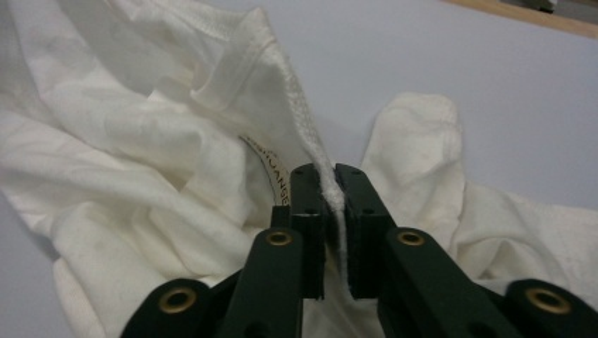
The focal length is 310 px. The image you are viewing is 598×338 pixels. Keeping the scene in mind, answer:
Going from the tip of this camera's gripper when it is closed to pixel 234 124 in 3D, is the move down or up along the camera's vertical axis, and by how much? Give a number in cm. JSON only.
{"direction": "up", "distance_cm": 2.6}

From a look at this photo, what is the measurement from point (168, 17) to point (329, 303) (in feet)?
0.424

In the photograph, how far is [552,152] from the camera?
0.192 m

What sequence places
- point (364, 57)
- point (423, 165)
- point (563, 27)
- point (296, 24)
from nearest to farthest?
1. point (423, 165)
2. point (364, 57)
3. point (296, 24)
4. point (563, 27)

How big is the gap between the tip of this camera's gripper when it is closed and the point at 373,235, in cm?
3.9

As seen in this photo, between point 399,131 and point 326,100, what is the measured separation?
61 mm

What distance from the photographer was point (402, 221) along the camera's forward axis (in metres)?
0.125

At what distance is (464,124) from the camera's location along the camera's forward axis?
0.207m

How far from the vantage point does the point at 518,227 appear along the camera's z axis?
0.435 feet

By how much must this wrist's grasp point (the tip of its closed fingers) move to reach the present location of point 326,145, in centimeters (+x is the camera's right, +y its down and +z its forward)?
(0.9, -2.1, 8.0)

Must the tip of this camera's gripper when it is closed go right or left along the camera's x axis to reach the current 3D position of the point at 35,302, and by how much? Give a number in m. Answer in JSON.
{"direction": "left", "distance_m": 0.119}

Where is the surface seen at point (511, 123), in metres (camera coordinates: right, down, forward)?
(0.146, -0.031, 0.208)

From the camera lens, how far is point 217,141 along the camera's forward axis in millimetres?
122

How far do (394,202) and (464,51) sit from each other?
202 millimetres

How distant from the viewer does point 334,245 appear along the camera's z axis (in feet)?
0.281

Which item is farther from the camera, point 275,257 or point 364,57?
point 364,57

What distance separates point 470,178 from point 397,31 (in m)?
0.172

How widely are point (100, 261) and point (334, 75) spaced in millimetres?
199

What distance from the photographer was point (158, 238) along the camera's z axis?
0.126 meters

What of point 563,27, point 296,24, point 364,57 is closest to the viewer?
point 364,57

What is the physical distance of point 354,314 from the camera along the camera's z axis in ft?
0.280

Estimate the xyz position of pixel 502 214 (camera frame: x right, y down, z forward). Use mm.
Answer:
(93, 21, 139)

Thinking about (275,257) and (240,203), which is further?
(240,203)

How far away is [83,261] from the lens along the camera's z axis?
9.6 cm

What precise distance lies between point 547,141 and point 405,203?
0.137 meters

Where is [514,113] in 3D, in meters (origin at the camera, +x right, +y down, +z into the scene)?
(0.153, -0.039, 0.215)

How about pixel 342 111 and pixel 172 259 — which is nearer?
pixel 172 259
